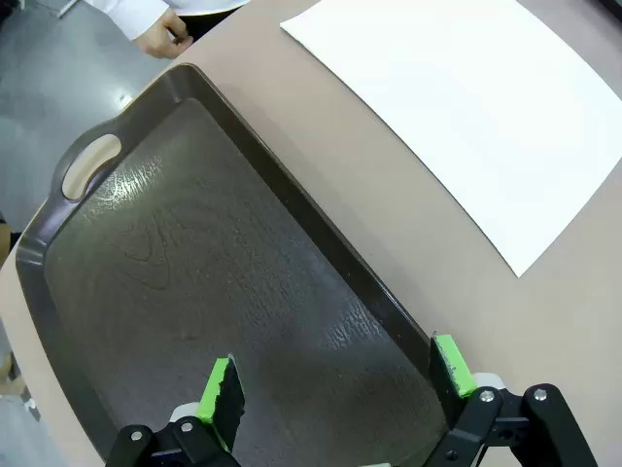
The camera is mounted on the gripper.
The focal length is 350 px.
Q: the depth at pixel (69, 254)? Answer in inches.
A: ~11.1 in
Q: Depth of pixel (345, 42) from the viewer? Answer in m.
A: ~0.273 m
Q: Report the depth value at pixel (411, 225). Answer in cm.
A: ~24.0 cm
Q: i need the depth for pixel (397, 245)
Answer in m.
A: ~0.239 m
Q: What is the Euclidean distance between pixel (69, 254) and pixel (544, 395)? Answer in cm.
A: ~36.5 cm
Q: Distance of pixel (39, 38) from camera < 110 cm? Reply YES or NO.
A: NO
